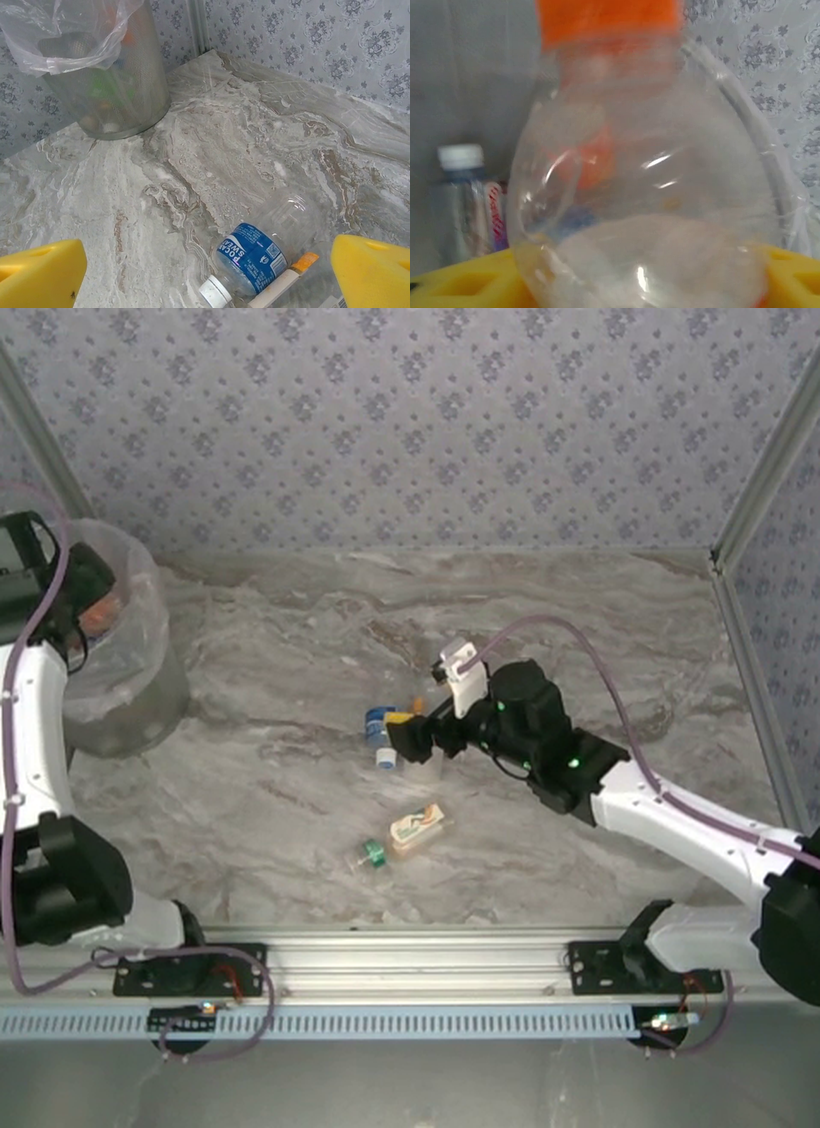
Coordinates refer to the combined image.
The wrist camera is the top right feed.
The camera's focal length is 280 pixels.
the white-capped bottle @ [463, 201] forward offset from the fingertips along the approach axis (metres) ... 0.119
the white-capped bottle @ [463, 201] lateral displacement from the gripper axis (metres) ... left: 0.150
